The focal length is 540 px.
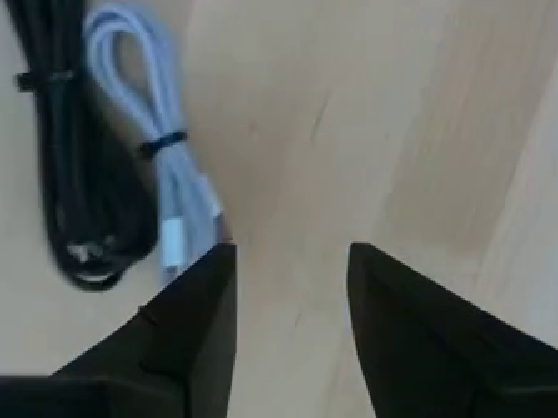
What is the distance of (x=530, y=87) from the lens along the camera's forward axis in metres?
0.226

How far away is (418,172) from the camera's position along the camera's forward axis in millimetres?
228

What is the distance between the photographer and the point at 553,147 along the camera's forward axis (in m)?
0.233

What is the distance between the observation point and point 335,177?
22.3 centimetres

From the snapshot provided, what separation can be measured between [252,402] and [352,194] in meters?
0.100

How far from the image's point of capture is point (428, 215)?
0.766 feet

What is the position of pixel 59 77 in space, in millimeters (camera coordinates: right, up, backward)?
(-79, 47, -186)

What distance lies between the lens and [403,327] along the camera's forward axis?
0.080 m

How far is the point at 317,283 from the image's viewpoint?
233 mm

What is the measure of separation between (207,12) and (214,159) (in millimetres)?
57

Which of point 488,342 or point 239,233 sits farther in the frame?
point 239,233

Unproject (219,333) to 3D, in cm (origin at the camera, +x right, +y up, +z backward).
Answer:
(-1.0, -2.1, -9.1)

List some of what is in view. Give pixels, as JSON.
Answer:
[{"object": "black cable", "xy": [55, 107]}, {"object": "silvery-white cable", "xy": [155, 140]}]

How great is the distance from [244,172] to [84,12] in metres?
0.086

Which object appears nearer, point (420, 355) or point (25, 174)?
point (420, 355)

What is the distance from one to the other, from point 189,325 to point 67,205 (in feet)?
0.464

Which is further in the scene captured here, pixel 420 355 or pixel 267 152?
pixel 267 152

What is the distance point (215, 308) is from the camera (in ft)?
0.270
